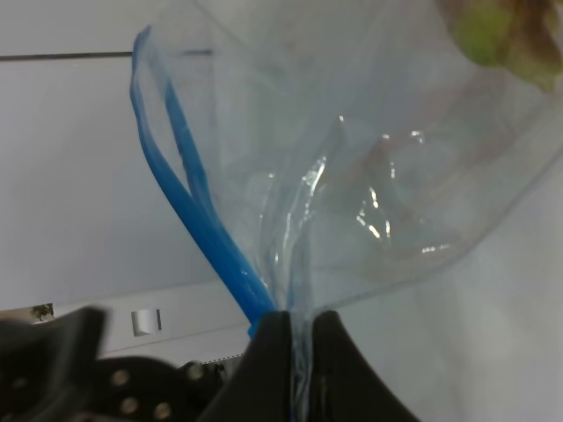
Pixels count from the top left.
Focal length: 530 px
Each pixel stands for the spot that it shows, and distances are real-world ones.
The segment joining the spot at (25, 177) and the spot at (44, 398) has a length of sixty-nine centimetres.
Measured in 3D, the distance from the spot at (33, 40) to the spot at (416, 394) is fifty-four centimetres.
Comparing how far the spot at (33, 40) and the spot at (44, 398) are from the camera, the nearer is the spot at (44, 398).
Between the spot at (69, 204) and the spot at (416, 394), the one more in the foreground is the spot at (416, 394).
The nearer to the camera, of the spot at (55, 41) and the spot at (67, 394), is the spot at (67, 394).
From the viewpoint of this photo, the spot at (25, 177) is seventy-one centimetres away.
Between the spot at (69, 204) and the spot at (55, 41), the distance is twenty-three centimetres.
